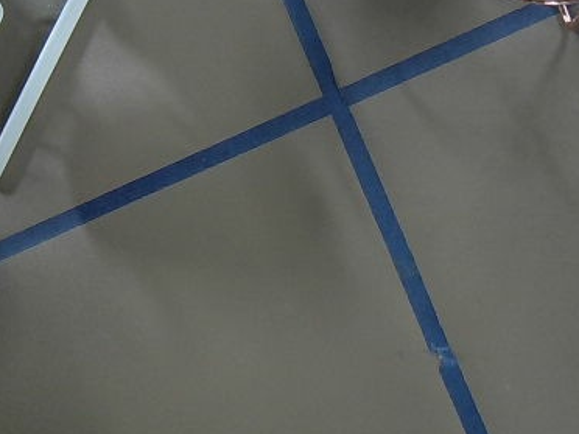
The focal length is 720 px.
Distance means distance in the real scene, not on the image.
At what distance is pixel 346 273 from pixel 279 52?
0.115 metres

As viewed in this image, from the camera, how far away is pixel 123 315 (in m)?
0.385

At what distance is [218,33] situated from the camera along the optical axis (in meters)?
0.369

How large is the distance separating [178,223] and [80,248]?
5.4 centimetres

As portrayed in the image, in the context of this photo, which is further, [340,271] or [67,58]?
[67,58]

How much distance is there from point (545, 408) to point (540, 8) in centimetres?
19.1

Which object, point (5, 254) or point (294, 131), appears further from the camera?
point (5, 254)

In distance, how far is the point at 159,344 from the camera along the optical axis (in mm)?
381

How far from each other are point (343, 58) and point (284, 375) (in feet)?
0.526

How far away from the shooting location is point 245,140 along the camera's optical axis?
0.367 meters

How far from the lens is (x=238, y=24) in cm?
36.6

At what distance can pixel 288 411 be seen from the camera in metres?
0.366

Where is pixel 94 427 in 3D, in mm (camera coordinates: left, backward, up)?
(100, -390, -108)

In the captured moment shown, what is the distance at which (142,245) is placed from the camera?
381 millimetres

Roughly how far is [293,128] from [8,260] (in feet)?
0.546

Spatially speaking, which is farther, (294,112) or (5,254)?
(5,254)

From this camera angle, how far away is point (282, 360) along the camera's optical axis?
0.366 m

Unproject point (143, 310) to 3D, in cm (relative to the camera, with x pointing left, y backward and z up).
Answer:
(7.3, -38.2, -4.8)

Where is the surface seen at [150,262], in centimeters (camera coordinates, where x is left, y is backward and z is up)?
(7.0, -38.1, -2.3)

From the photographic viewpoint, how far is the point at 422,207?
348mm

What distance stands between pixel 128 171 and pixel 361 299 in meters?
0.136
